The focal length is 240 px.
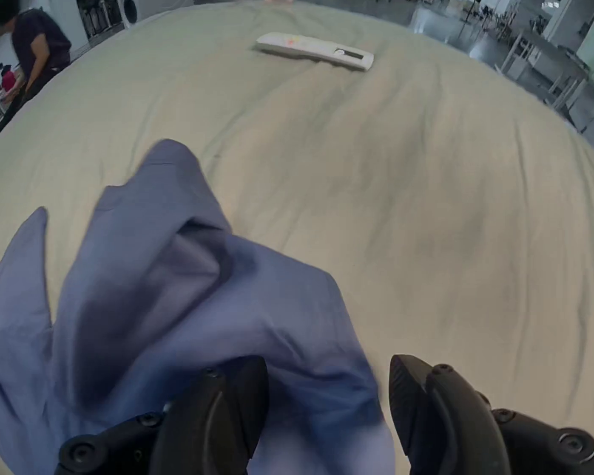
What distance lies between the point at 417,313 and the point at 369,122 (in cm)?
15.9

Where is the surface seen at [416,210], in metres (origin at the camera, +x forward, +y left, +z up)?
(0.147, -0.078, 0.019)

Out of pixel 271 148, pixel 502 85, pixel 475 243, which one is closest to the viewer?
pixel 475 243

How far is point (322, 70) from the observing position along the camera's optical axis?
9.27 inches

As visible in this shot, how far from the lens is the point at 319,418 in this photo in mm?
98

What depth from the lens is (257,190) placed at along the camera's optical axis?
0.499 feet

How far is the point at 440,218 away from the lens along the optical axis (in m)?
0.144

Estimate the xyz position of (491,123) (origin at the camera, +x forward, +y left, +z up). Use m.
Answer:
(0.212, -0.232, 0.149)

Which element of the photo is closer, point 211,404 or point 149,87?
point 211,404

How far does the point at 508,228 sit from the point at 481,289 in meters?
0.068

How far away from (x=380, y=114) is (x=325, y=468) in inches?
10.36

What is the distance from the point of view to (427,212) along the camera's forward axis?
14.6 centimetres

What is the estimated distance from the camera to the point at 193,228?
0.122 m

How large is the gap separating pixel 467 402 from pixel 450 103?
299mm

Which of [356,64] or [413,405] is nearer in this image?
[413,405]

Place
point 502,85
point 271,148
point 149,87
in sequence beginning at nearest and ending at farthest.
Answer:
point 271,148 < point 149,87 < point 502,85

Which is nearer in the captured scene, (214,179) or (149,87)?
(214,179)

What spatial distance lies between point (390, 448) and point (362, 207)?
139 mm

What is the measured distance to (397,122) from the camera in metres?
0.191

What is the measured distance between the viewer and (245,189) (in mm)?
153

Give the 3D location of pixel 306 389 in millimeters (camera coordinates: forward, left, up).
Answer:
(103, -3, -74)

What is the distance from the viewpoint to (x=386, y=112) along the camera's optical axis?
198 mm

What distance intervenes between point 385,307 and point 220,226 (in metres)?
0.098
